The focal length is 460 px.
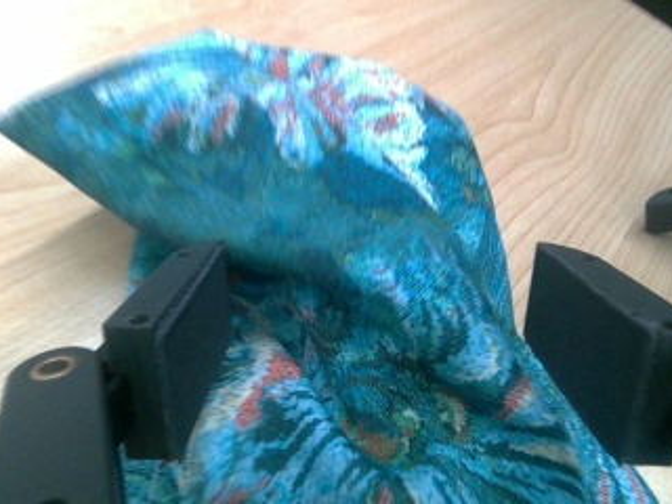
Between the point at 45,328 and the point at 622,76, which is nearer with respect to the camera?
the point at 45,328

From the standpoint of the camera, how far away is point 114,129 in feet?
0.399

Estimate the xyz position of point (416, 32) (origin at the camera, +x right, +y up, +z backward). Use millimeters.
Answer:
(46, 126, -260)

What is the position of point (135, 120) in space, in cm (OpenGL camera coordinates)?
(-5.3, 3.5, -12.0)

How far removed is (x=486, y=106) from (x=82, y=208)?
19.7 cm

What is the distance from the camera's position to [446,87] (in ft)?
0.791

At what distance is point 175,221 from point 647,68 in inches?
12.75

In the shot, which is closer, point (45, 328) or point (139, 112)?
point (139, 112)

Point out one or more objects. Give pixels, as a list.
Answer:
- crumpled teal patterned cloth (355, 316)

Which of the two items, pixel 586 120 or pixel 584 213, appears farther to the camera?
pixel 586 120

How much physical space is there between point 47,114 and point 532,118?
223 mm

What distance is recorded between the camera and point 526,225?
0.206 m

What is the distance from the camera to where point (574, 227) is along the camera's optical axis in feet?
0.697

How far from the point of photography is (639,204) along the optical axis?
9.07 inches

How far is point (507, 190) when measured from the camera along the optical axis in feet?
0.702

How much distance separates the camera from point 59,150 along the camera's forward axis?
127 mm

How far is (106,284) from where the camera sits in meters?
0.152
